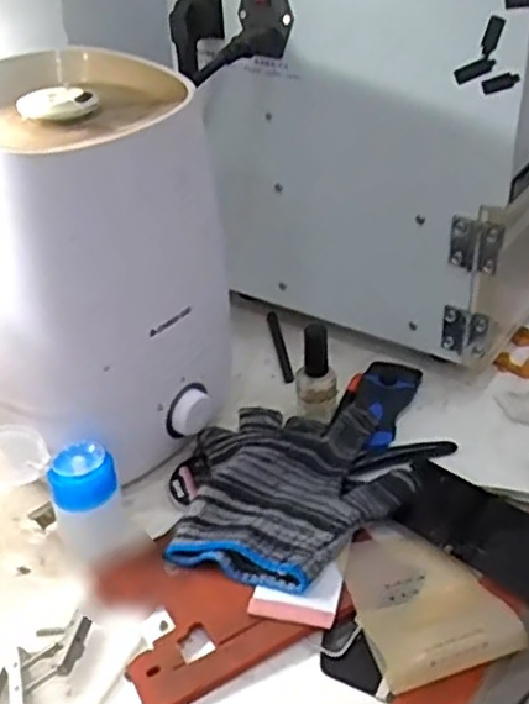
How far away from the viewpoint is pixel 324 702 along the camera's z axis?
41.9 cm

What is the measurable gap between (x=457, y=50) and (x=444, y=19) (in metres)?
0.02

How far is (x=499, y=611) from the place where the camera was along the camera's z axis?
1.422 feet

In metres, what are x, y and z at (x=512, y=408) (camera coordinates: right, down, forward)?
(0.198, 0.045, 0.609)

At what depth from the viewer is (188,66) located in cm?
59.6

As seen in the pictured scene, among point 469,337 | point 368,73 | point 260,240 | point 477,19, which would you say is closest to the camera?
point 477,19

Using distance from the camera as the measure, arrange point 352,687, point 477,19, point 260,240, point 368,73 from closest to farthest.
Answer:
point 352,687
point 477,19
point 368,73
point 260,240

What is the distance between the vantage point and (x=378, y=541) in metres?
0.49

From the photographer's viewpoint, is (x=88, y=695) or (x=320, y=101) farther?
(x=320, y=101)

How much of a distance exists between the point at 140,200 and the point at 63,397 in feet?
0.44

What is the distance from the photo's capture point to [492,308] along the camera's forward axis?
0.69m

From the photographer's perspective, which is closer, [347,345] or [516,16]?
[516,16]

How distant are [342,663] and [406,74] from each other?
0.38 meters

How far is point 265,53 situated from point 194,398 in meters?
0.27

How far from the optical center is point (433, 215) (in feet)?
1.87

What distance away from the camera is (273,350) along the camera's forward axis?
69.1 cm

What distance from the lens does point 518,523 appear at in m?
0.50

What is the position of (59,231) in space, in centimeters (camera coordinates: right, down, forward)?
(-11.4, -6.8, 43.2)

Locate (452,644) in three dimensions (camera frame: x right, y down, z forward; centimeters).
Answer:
(10.2, 15.7, 41.6)

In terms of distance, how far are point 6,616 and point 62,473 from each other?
9.0cm

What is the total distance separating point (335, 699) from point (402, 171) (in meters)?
0.36

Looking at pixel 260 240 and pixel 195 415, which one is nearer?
pixel 195 415

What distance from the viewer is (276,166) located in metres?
0.63
